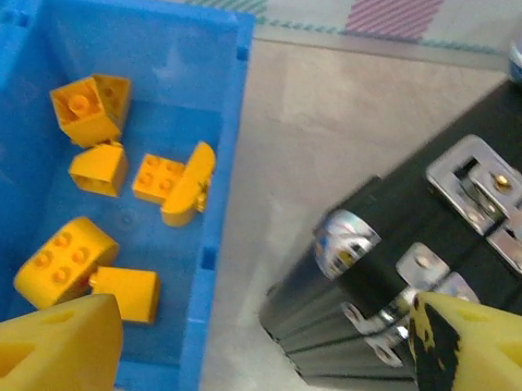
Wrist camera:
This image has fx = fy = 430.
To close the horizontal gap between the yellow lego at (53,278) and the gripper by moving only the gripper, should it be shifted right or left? left
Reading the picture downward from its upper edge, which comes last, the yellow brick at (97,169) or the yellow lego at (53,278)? the yellow lego
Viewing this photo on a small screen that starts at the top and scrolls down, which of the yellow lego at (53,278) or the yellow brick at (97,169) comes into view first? the yellow brick
